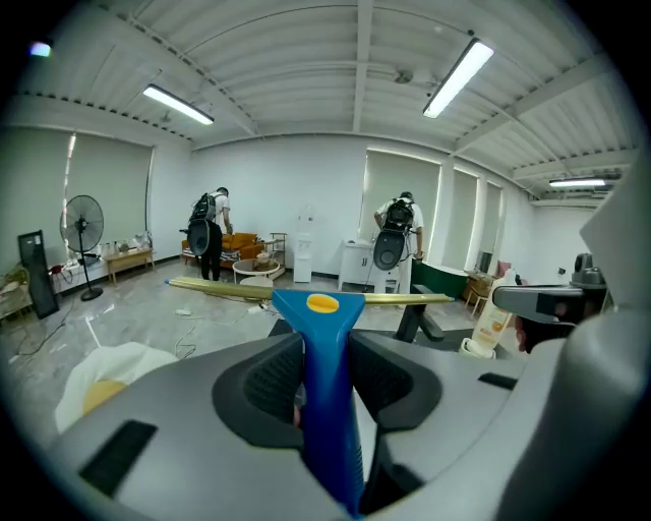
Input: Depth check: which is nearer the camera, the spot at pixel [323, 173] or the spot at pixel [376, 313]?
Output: spot at pixel [376, 313]
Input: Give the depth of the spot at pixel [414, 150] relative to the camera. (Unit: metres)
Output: 2.46
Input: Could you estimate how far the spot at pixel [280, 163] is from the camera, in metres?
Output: 2.75
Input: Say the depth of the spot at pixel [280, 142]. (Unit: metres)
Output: 2.65
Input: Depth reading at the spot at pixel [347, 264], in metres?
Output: 2.53
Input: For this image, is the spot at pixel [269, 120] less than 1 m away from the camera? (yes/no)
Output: No.
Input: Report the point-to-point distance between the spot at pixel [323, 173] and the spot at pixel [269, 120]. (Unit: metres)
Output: 1.53
